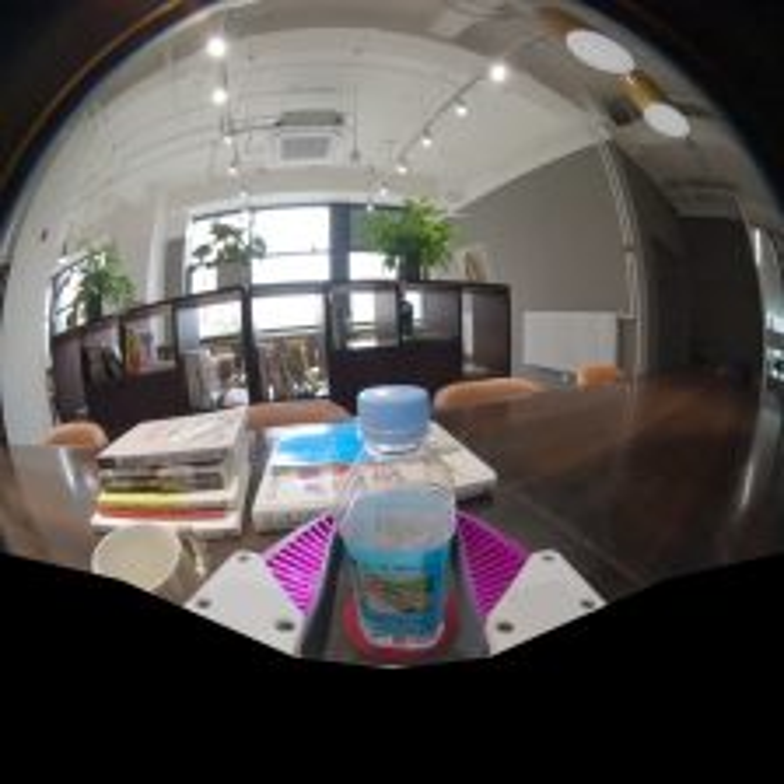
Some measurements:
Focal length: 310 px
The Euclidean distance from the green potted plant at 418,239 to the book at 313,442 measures 143 centimeters.
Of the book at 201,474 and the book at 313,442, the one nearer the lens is the book at 201,474.
